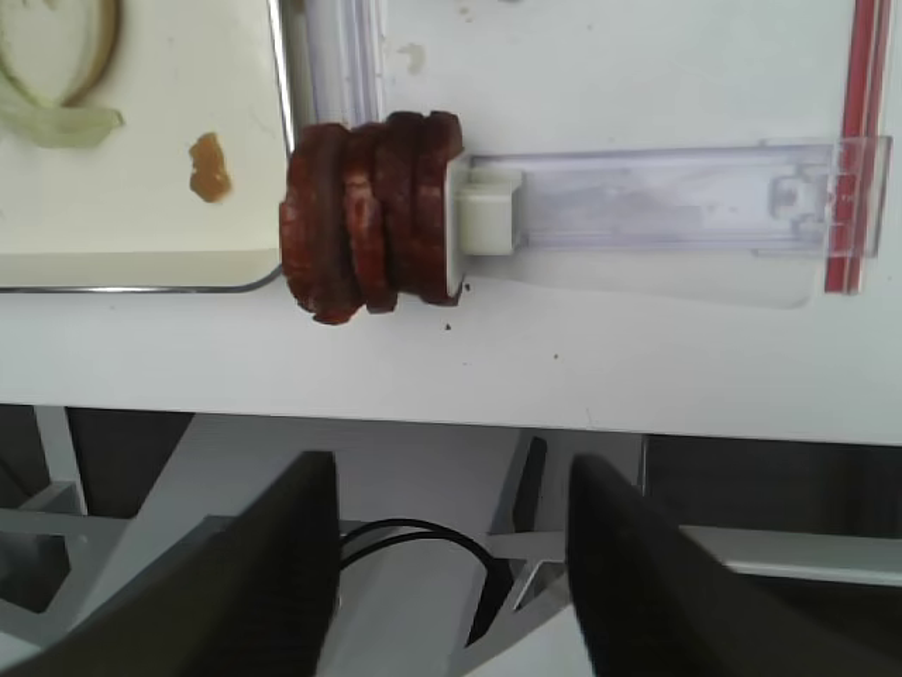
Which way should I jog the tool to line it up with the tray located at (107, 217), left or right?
Left, as far as I can tell.
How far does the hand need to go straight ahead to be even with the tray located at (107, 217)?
Roughly 169 millimetres ahead of the tips.
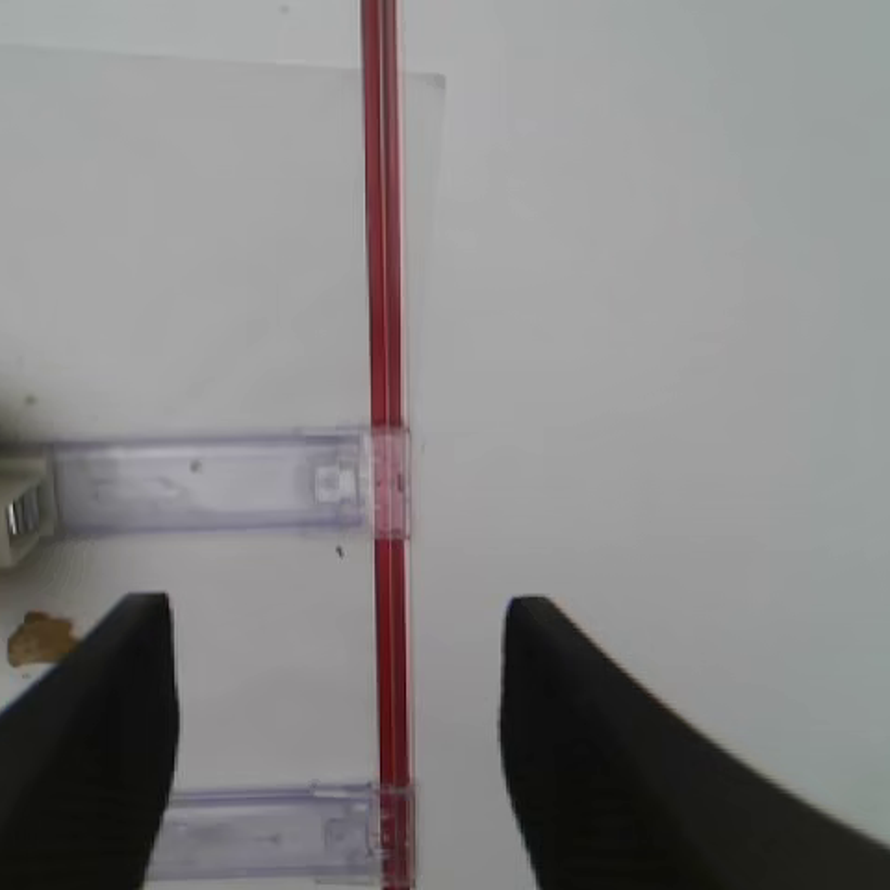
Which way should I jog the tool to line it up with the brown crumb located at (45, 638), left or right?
Left, as far as I can tell.
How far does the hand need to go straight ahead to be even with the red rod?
Roughly 185 millimetres ahead of the tips.
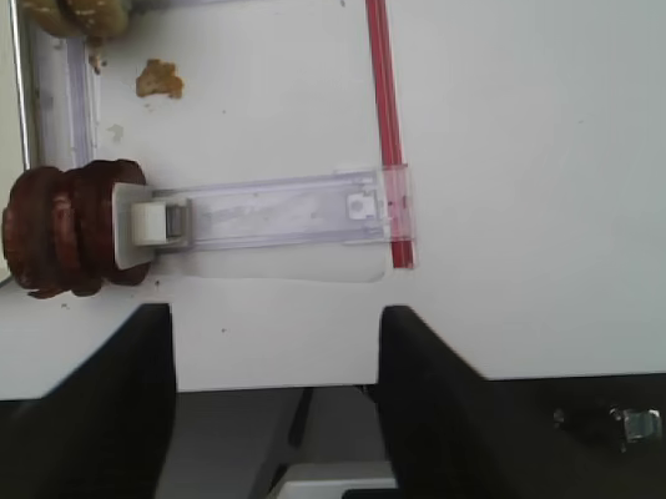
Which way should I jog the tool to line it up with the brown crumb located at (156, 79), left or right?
Left, as far as I can tell.
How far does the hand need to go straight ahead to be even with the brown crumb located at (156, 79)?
Roughly 222 millimetres ahead of the tips.
